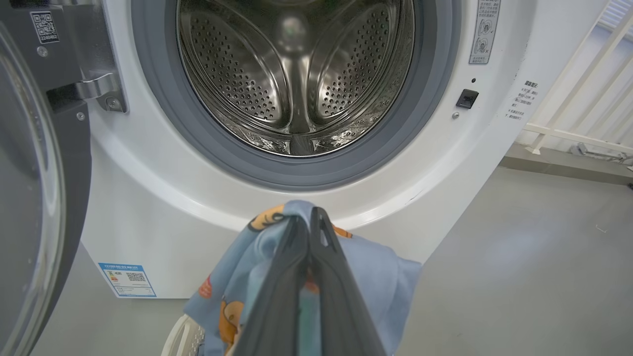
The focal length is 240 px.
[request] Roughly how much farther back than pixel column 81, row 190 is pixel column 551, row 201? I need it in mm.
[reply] 837 mm
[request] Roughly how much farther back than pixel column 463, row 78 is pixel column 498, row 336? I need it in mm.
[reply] 243 mm
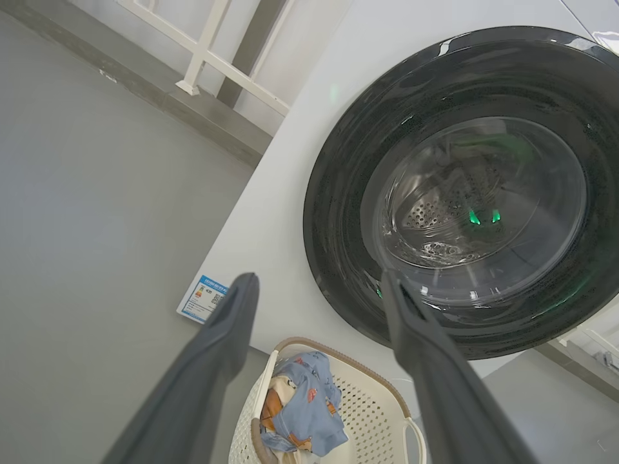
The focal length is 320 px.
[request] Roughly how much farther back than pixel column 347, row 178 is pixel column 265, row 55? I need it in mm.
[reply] 620 mm
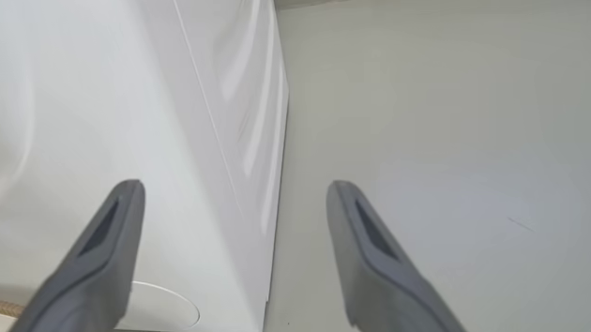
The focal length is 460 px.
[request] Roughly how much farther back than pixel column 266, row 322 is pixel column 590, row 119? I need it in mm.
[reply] 141 mm
